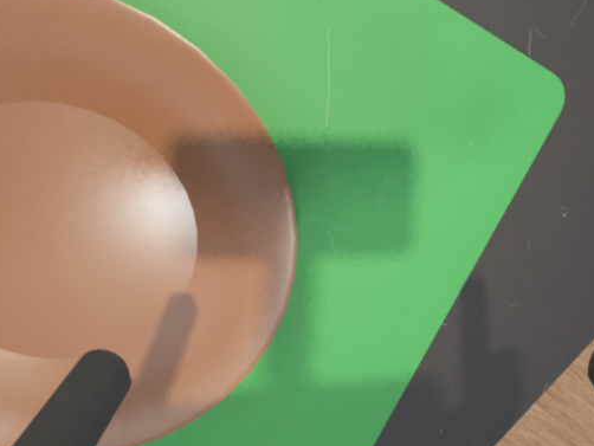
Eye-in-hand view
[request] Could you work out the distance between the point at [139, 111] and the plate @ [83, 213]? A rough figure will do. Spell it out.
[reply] Fifty millimetres.
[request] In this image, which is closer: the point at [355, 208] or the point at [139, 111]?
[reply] The point at [139, 111].
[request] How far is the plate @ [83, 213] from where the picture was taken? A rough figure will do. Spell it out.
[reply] Two hundred sixteen millimetres.
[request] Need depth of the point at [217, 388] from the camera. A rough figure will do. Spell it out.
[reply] Two hundred thirty-two millimetres.
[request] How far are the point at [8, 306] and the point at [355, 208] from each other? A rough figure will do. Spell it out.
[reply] One hundred fifty-eight millimetres.
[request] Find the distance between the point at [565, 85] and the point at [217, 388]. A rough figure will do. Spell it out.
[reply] Two hundred twenty-two millimetres.
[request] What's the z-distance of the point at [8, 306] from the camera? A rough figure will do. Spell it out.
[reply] Two hundred twenty-four millimetres.
